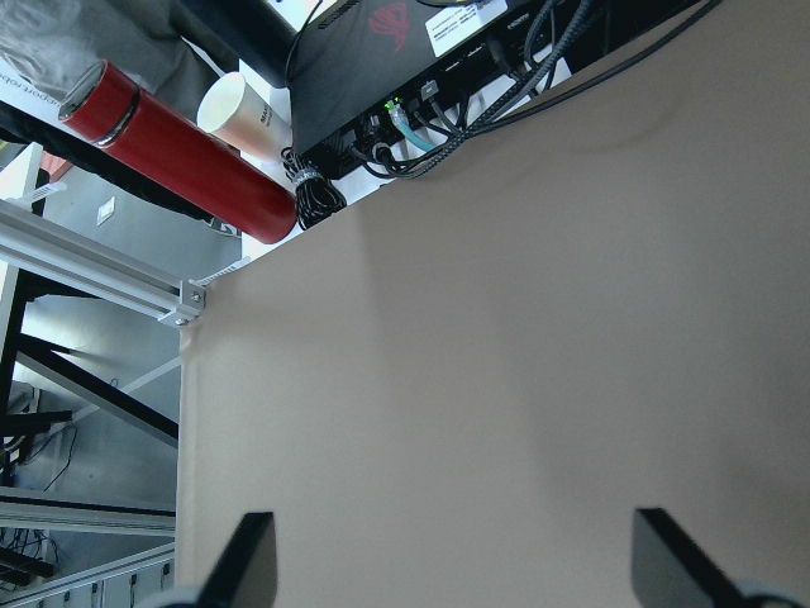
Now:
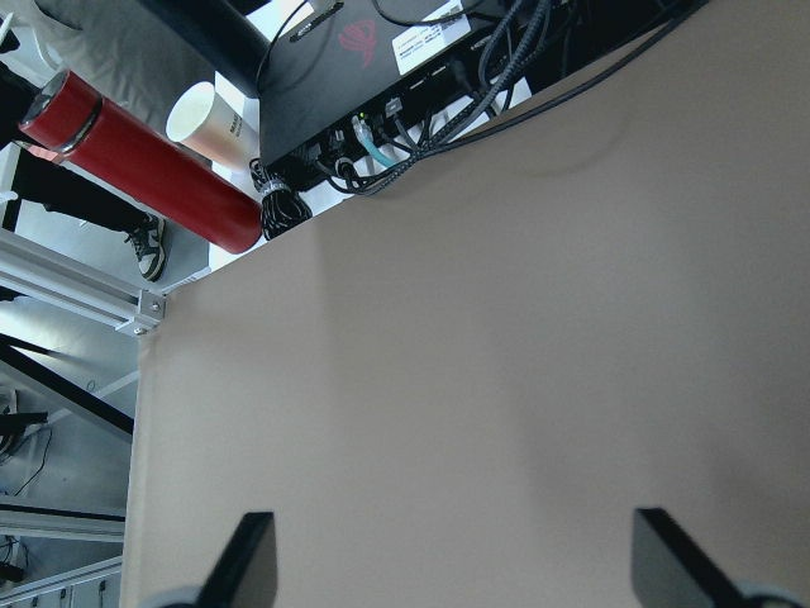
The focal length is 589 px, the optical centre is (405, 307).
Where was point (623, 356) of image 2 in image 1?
[689, 330]
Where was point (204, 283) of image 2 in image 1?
[244, 272]
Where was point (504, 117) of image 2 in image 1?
[546, 96]
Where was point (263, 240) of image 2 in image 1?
[299, 228]
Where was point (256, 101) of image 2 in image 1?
[285, 91]
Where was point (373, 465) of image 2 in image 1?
[430, 448]
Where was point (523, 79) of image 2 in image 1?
[562, 58]
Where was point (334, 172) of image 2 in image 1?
[371, 158]
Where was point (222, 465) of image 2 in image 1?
[271, 452]
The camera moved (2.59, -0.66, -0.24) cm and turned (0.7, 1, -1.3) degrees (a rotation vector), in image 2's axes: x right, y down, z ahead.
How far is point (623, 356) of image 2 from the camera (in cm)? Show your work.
Match in image 1: (689, 330)
Lens distortion: small
Without the rotation = (689, 330) rotated by (-0.7, -1, 1.3) degrees = (676, 343)
Shift in x = 676 − 623 = 53 px
Pixels from centre = 676 − 405 = 271 px
Depth = (focal length × move right − pixels from centre × move ahead) / shift = (589 × 2.59 − 271 × (-0.24)) / 53 = (1525.51 − (-65.04)) / 53 = 1590.55 / 53 = 30.0 cm
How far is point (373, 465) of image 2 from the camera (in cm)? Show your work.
Match in image 1: (430, 448)
Lens distortion: small
Without the rotation = (430, 448) rotated by (-0.7, -1, 1.3) degrees = (416, 456)
Shift in x = 416 − 373 = 43 px
Pixels from centre = 416 − 405 = 11 px
Depth = (focal length × move right − pixels from centre × move ahead) / shift = (589 × 2.59 − 11 × (-0.24)) / 43 = (1525.51 − (-2.64)) / 43 = 1528.15 / 43 = 35.5 cm
